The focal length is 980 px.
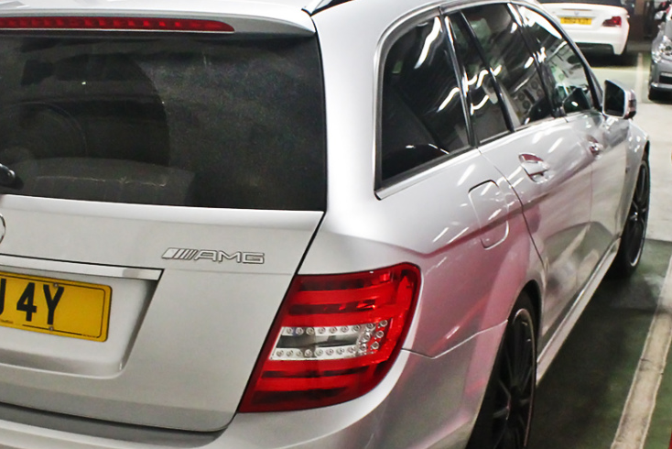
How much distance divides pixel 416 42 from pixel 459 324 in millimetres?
696

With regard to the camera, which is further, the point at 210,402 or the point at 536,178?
the point at 536,178

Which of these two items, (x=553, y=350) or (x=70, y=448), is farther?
(x=553, y=350)

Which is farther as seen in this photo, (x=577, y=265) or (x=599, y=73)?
(x=599, y=73)

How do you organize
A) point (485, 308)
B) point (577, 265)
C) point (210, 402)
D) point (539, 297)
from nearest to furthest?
point (210, 402) → point (485, 308) → point (539, 297) → point (577, 265)

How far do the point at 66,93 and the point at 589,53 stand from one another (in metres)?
14.8

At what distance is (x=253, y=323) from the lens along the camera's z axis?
5.63ft

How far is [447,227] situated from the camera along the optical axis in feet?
6.61

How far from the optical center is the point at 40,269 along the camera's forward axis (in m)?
1.80

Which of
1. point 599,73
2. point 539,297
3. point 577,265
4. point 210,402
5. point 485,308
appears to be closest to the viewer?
point 210,402

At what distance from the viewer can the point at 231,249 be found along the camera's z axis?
1.72 meters

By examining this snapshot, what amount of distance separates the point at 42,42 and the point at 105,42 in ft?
0.53

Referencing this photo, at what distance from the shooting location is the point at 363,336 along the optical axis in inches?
69.1

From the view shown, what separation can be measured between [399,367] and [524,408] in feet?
3.02

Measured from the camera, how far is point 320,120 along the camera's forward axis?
1.85 m

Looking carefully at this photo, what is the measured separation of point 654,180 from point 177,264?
614 centimetres

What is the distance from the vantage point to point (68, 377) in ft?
5.90

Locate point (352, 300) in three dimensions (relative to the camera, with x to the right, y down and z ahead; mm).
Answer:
(28, 135, 1740)

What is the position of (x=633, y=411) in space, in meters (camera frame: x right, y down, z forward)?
(1.00, 0.63, 3.28)

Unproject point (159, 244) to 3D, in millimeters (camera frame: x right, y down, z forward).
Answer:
(-316, 35, 1742)

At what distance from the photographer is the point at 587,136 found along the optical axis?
130 inches

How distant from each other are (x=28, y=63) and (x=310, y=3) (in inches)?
23.7

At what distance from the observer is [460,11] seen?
2661 millimetres
